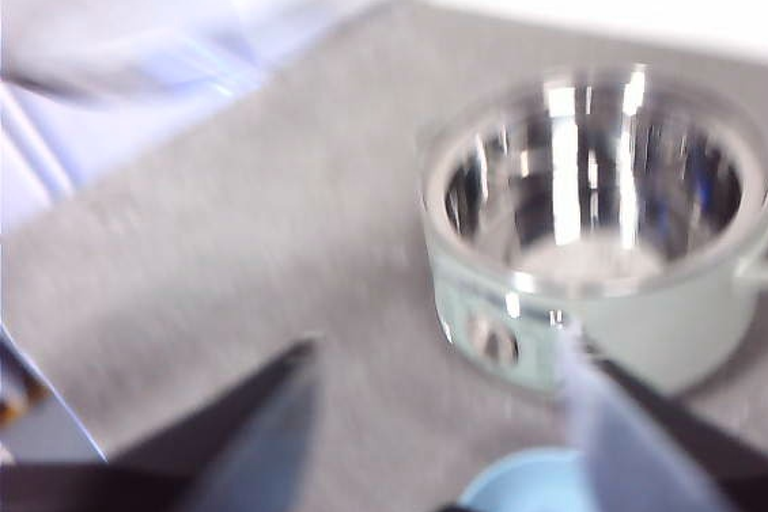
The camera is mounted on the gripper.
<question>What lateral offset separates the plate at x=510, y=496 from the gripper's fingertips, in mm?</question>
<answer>Right: 39mm.</answer>
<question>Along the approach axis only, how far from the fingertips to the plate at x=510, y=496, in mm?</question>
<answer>Around 173mm.</answer>
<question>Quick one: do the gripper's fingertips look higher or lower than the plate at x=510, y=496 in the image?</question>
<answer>Higher.</answer>
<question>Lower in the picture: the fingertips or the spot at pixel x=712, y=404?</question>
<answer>The spot at pixel x=712, y=404.</answer>
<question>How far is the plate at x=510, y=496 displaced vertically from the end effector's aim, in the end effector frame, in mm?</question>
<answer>Down: 211mm.</answer>
